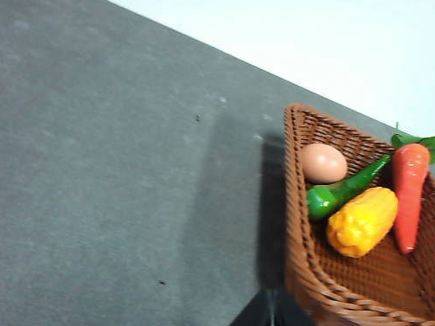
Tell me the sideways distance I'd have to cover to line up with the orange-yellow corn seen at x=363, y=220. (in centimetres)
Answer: It's 7.5cm to the right.
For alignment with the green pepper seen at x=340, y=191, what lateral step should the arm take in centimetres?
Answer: Around 6.5cm to the right.
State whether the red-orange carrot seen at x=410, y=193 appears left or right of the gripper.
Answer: Should be right.
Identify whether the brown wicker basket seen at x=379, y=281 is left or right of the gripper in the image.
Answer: Right, no doubt.
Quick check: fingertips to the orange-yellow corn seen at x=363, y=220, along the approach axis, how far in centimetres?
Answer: Something like 19.7cm.
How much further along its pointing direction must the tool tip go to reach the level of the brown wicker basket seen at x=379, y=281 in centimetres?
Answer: Roughly 20.2cm.
